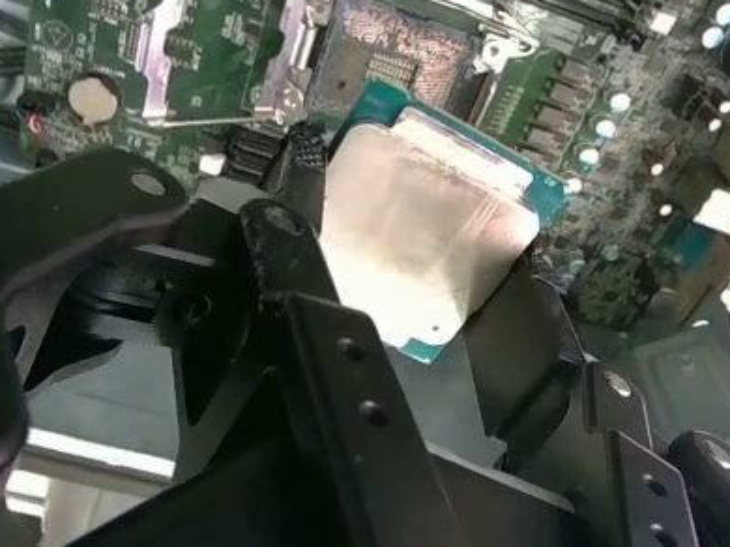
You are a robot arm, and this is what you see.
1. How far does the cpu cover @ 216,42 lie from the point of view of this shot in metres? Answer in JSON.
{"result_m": 0.297}
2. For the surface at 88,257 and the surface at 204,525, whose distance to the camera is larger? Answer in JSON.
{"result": "surface at 88,257"}
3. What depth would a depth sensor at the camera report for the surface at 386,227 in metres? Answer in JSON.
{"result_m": 0.144}
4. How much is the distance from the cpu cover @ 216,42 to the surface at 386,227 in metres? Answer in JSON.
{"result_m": 0.185}
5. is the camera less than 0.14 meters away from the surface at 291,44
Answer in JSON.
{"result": false}
